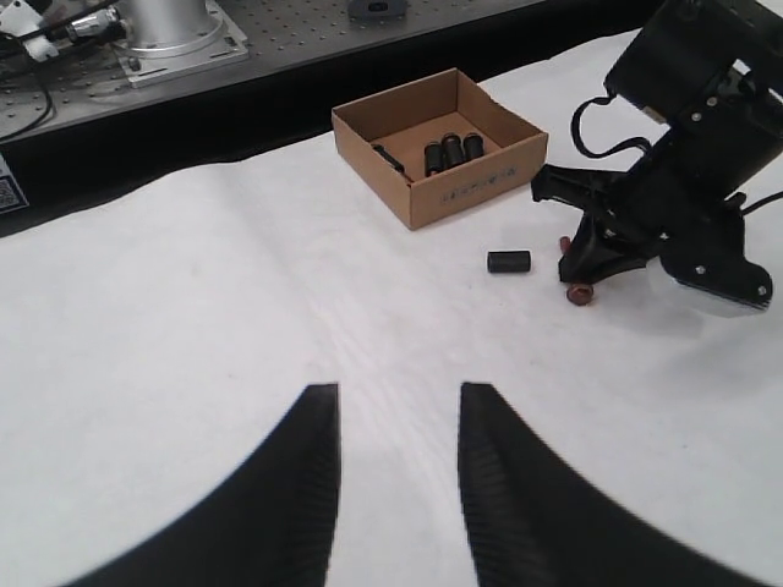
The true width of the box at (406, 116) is 6 inches.
